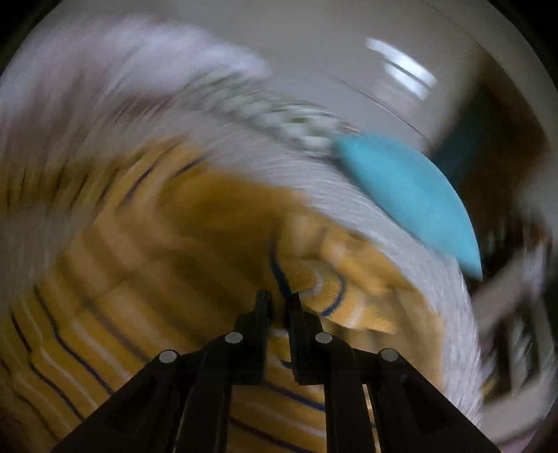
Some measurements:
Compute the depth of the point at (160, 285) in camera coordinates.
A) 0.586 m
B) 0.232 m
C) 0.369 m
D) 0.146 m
D
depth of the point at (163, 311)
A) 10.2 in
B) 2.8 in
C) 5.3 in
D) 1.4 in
C
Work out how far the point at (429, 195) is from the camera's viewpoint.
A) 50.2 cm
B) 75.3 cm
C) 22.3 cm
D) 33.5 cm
D
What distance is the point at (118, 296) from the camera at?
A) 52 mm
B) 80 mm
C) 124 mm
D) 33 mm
C
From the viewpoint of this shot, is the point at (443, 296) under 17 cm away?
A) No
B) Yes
A
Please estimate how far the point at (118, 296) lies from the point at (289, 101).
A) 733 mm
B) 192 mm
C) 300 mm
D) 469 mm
D
